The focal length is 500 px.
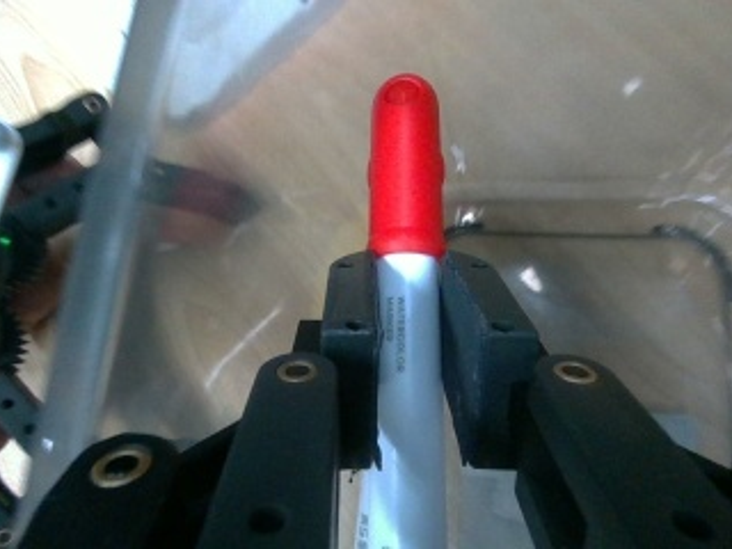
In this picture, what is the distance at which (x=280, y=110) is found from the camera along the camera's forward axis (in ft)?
0.726

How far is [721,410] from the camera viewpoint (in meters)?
0.159

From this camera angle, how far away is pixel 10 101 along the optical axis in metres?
0.265

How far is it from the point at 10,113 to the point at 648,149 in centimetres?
30.9

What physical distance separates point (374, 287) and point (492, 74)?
14.3cm

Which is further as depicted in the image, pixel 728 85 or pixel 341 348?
pixel 728 85

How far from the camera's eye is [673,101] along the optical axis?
7.13 inches

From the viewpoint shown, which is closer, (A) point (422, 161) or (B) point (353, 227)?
(A) point (422, 161)

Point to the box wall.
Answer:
(120,229)

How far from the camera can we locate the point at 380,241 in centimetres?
10.8

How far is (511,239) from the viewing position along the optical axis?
0.609 feet

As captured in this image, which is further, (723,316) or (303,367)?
(723,316)

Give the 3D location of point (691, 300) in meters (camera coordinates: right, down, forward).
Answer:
(0.109, 0.009, 0.167)

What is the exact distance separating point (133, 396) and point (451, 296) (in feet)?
0.566

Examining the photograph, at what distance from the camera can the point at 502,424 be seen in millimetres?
78

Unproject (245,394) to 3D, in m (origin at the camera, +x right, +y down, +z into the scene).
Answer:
(-0.049, 0.049, 0.200)

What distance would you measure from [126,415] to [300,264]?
100mm

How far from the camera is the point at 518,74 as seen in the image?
0.647ft
